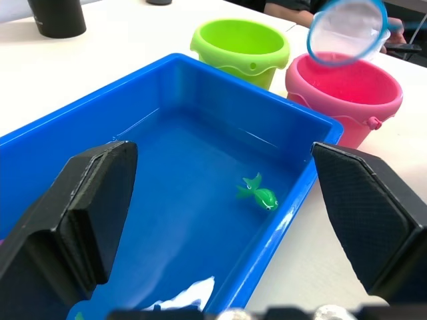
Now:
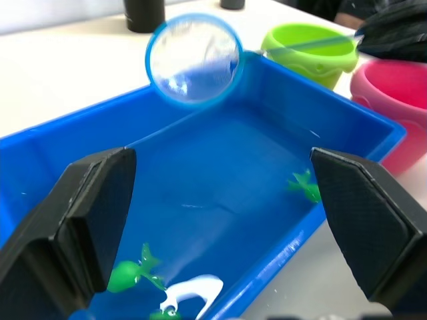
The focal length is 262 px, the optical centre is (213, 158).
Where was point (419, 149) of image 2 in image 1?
[355, 141]
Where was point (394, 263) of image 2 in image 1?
on the gripper
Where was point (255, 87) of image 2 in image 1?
[190, 92]
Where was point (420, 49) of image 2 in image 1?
moved
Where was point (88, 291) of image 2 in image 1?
on the gripper
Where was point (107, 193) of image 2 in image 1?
on the gripper
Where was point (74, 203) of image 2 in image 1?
on the gripper
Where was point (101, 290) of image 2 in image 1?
on the gripper
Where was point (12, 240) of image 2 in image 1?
on the gripper
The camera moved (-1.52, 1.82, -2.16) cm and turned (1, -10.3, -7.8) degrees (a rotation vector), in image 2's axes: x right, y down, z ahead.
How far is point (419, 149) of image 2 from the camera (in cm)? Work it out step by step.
In image 1: (355, 141)
Lens distortion: too large to triangulate
Depth by eye ≈ 25.1 cm
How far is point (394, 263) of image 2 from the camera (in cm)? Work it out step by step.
In image 1: it moves with the camera, so can't triangulate
Depth by eye ≈ 6.1 cm
